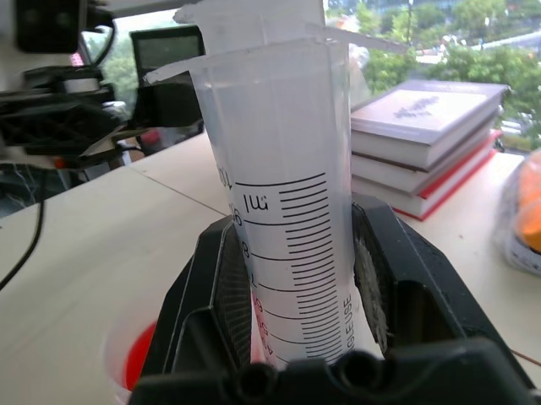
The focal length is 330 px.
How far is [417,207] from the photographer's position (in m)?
0.384

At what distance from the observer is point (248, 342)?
0.239 ft

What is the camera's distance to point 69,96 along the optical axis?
0.590 feet

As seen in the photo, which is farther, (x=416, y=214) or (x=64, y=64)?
(x=416, y=214)

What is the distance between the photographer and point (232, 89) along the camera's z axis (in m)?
0.068

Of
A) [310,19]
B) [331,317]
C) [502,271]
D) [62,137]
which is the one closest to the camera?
[310,19]

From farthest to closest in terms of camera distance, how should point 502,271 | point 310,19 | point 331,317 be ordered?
point 502,271 > point 331,317 > point 310,19

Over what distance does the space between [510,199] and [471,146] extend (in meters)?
0.085

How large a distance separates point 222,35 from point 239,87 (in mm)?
12

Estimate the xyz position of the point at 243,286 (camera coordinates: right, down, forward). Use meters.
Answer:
(-0.005, 0.021, 0.083)

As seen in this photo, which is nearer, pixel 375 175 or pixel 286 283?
pixel 286 283

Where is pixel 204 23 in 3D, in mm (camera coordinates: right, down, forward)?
(-13, -37, 68)

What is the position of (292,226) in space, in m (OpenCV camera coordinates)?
(0.006, 0.006, 0.077)

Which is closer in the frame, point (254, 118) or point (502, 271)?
point (254, 118)

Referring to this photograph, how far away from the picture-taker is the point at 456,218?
0.386 metres

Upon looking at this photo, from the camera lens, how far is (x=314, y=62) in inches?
2.67

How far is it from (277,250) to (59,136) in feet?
0.509

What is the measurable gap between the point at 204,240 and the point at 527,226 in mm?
317

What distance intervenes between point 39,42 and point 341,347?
0.215 meters

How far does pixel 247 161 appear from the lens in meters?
0.073

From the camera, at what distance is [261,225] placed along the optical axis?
0.079 meters

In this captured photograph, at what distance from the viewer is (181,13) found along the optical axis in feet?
0.221
